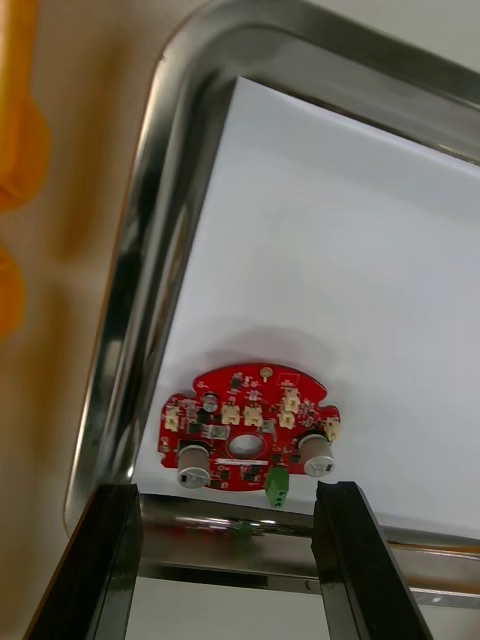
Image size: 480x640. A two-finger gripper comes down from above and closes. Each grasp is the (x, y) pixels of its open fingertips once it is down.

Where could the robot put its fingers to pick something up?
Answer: [[245, 496], [305, 354]]

